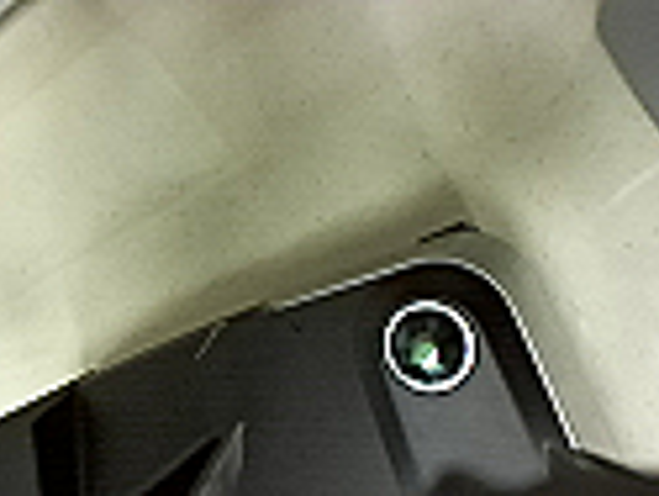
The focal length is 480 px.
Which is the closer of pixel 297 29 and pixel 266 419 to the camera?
pixel 266 419

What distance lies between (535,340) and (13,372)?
866mm

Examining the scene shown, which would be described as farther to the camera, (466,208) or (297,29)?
(297,29)

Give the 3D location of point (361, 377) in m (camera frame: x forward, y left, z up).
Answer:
(0.306, -0.020, -0.083)

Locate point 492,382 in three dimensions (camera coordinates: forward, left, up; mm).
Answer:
(275, -93, -77)

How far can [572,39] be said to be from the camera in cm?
53.3

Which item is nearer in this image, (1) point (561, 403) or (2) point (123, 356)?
(1) point (561, 403)

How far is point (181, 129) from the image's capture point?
704 millimetres

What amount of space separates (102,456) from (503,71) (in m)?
0.586

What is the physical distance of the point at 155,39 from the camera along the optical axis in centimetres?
72.4

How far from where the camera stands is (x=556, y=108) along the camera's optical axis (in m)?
0.535

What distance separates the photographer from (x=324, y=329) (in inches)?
12.63

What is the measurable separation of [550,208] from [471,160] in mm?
102

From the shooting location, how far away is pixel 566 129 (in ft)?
1.741

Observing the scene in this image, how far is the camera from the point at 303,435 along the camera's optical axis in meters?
0.317

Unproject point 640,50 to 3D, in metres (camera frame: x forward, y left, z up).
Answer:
(0.454, -0.293, 0.187)

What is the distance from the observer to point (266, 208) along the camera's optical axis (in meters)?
0.653

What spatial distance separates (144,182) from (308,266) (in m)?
0.300

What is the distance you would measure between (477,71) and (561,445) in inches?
17.85

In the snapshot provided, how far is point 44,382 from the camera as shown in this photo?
0.785 m

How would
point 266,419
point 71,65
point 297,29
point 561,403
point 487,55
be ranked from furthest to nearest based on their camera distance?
1. point 71,65
2. point 297,29
3. point 487,55
4. point 266,419
5. point 561,403

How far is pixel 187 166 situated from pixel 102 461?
1.356ft

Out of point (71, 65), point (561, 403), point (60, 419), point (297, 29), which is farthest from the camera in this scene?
point (71, 65)
